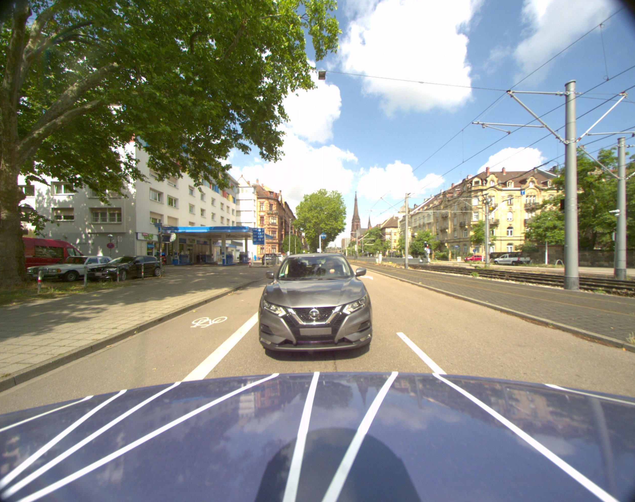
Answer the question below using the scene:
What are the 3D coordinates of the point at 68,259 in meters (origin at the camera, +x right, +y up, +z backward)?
(-14.33, -0.49, -13.31)

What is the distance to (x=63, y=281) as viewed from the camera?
12.0 m

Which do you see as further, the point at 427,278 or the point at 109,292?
the point at 427,278

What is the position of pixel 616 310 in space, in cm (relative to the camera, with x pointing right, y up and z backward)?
(738, -146, -568)

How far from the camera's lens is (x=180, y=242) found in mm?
33014

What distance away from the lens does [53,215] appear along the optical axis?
2501cm

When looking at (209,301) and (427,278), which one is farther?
(427,278)

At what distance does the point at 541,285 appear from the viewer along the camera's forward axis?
425 inches

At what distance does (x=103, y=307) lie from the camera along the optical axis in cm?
700

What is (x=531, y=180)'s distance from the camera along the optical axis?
5253 cm

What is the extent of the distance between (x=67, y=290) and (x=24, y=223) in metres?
3.02

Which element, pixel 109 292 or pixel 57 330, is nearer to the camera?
pixel 57 330

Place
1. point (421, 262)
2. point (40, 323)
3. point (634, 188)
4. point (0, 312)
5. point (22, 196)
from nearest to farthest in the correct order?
point (40, 323), point (0, 312), point (22, 196), point (634, 188), point (421, 262)

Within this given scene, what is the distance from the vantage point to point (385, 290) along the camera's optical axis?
9877mm

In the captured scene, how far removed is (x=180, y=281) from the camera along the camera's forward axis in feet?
44.5

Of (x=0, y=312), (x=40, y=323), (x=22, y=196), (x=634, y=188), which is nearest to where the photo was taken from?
(x=40, y=323)

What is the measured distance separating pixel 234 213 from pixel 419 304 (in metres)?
54.5

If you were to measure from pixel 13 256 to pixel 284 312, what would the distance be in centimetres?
1263

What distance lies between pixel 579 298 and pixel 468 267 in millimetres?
19791

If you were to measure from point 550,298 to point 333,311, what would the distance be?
8.27m

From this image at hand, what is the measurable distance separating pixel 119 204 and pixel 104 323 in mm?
25831

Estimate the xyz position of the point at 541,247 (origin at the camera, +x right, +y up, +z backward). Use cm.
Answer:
(2999, 44, -3105)

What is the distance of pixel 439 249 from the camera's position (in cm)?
6753
